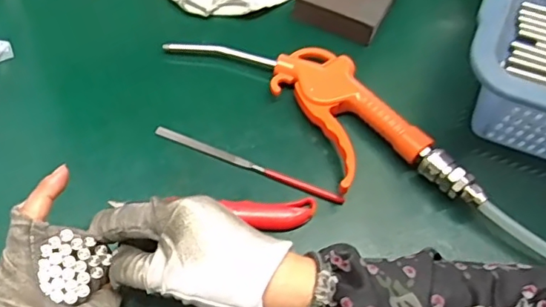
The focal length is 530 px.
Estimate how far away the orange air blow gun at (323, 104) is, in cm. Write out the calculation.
Edge pixels: (163, 47), (486, 198)
Real size ≈ 28.8 cm
Size in the image = √((486 - 163)² + (198 - 47)²) = 357 px
Distance from the camera = focal length × real size / size in the image = 530 × 28.8 / 357 = 42.8 cm
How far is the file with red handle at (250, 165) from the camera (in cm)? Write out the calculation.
Edge pixels: (155, 130), (343, 202)
Real size ≈ 15.9 cm
Size in the image = √((343 - 155)² + (202 - 130)²) = 201 px
Distance from the camera = focal length × real size / size in the image = 530 × 15.9 / 201 = 41.9 cm
